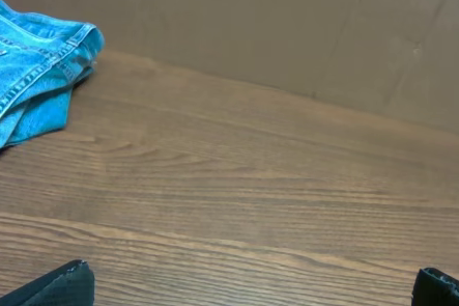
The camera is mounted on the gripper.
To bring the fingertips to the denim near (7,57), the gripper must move 25.7 cm to the left, 1.7 cm up and 28.5 cm forward.
